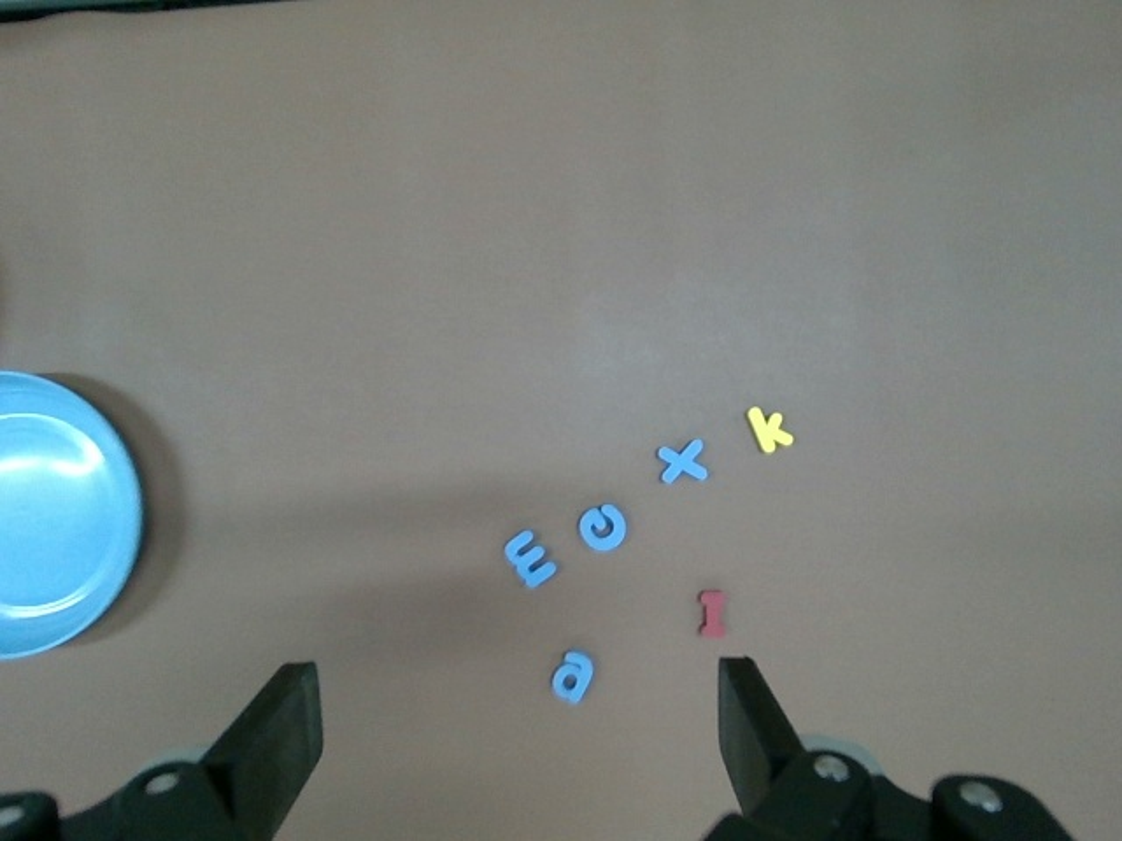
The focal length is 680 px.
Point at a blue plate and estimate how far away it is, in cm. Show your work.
Location: (72, 508)
Edges: (71, 391), (71, 636)
Apparent size = 636 - 391 = 245 px
Real size: about 17.0 cm
Depth = focal length * real size / apparent size = 680 * 17.0 / 245 = 47.2 cm
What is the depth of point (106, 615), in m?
0.49
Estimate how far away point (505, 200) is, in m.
0.48
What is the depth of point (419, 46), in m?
0.48
